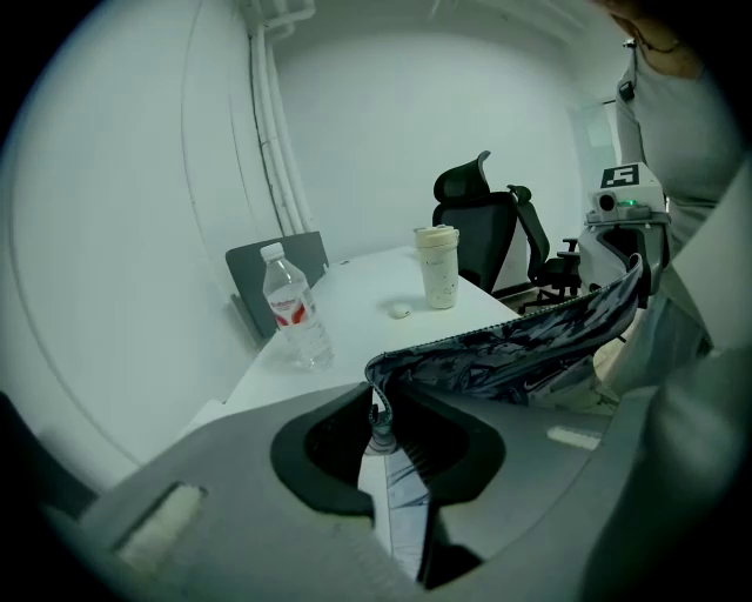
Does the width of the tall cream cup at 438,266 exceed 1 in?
Yes
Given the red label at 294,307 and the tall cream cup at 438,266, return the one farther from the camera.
The tall cream cup
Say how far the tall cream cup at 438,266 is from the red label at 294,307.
11.0 in
